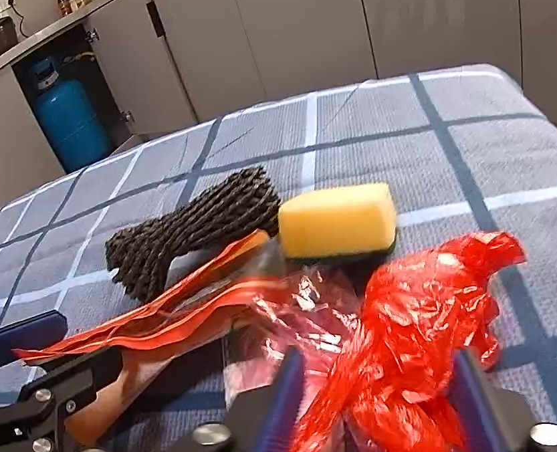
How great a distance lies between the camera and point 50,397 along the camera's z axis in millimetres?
128

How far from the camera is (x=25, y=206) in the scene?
51.2 centimetres

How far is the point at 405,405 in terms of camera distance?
10.0 cm

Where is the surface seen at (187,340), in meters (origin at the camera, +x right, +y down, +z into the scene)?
(-0.043, 0.050, 0.179)

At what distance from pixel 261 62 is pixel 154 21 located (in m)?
0.50

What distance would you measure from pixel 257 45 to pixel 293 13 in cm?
18.8

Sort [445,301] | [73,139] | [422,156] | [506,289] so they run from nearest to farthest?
1. [445,301]
2. [506,289]
3. [422,156]
4. [73,139]

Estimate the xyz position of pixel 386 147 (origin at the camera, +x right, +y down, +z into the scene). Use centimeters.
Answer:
(7.9, -6.0, 30.0)

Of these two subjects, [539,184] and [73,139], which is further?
[73,139]

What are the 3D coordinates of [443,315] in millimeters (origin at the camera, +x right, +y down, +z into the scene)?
(52, 29, 122)

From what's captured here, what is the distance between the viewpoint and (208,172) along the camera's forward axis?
356 millimetres

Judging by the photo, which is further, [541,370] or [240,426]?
[541,370]

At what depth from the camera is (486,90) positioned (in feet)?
1.08

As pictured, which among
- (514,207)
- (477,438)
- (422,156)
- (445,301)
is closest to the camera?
(477,438)

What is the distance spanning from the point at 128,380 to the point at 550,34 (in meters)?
1.10

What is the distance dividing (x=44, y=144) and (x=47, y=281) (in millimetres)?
1483

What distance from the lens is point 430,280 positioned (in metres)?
0.14

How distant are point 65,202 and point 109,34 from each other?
1448 millimetres

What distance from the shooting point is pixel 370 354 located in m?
0.12

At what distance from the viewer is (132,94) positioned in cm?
174.1

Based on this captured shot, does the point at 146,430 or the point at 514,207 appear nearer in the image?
the point at 146,430

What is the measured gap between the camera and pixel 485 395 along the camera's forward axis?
0.262 feet

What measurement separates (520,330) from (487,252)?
4.3cm
